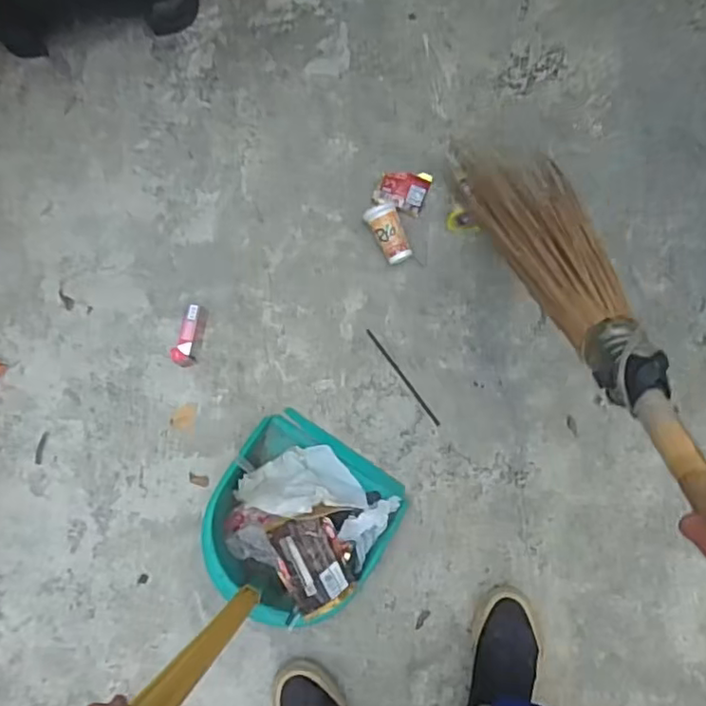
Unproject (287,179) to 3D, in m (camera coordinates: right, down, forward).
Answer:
(-0.118, -0.309, 1.077)

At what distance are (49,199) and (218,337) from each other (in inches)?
15.76

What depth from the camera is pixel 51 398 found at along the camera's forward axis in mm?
1034

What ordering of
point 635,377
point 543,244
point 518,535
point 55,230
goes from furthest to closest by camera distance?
point 55,230, point 518,535, point 543,244, point 635,377

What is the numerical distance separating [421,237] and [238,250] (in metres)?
0.32

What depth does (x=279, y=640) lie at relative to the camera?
961 millimetres

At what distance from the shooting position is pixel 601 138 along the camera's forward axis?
1.08m

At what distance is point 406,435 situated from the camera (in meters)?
1.00

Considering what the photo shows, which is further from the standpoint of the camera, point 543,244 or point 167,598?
point 167,598

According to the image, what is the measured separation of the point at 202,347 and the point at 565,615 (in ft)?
2.37

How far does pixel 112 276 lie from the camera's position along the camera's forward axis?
3.447 ft

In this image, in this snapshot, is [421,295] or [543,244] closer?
[543,244]

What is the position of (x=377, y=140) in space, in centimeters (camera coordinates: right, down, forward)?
(4.3, -37.8, 107.5)

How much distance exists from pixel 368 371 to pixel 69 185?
0.63 m

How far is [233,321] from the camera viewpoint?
3.375 feet

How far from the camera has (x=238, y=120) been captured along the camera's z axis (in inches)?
43.25

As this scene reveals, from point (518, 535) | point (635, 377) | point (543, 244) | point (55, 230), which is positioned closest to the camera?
point (635, 377)

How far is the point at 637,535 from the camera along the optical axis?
3.150 ft

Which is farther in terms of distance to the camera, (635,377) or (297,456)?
(297,456)

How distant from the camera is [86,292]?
105.2 cm

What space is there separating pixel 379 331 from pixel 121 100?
0.64 metres

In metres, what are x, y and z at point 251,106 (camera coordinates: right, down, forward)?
(-0.184, -0.448, 1.100)

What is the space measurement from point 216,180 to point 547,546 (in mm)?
835
